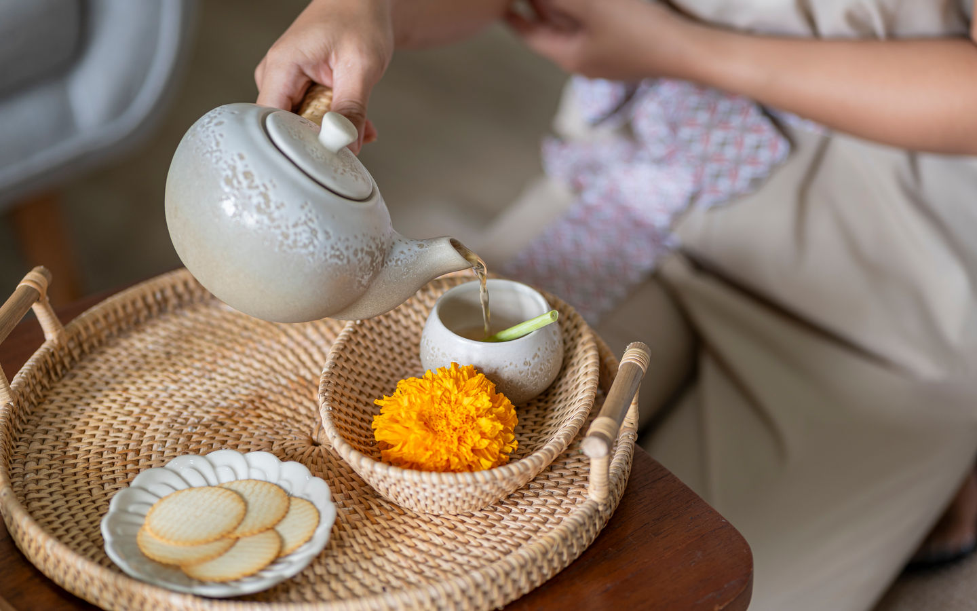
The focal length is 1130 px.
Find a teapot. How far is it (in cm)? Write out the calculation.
Location: (291, 220)
Edges: (174, 155), (423, 284)
Span in the image = sqrt((423 - 174)**2 + (284 - 155)**2) = 280 px
Physical span ~ 15.3 cm
Depth = focal length * physical span / span in the image = 1130 * 15.3 / 280 = 61.7 cm
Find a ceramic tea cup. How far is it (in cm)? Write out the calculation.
Location: (501, 357)
Edges: (430, 313), (562, 364)
Span in the image = sqrt((562 - 430)**2 + (364 - 313)**2) = 142 px
Physical span ~ 8.9 cm
Depth = focal length * physical span / span in the image = 1130 * 8.9 / 142 = 70.8 cm
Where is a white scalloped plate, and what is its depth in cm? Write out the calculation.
Location: (211, 475)
Edges: (102, 530), (332, 504)
Span in the image = sqrt((332 - 102)**2 + (530 - 504)**2) = 231 px
Physical span ~ 13.3 cm
Depth = focal length * physical span / span in the image = 1130 * 13.3 / 231 = 65.1 cm
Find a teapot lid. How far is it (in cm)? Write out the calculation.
Location: (321, 151)
Edges: (272, 113), (372, 191)
Span in the image = sqrt((372 - 272)**2 + (191 - 113)**2) = 127 px
Physical span ~ 7.1 cm
Depth = focal length * physical span / span in the image = 1130 * 7.1 / 127 = 63.2 cm
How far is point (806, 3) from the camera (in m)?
0.965
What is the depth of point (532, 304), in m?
0.754
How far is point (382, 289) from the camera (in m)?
0.663
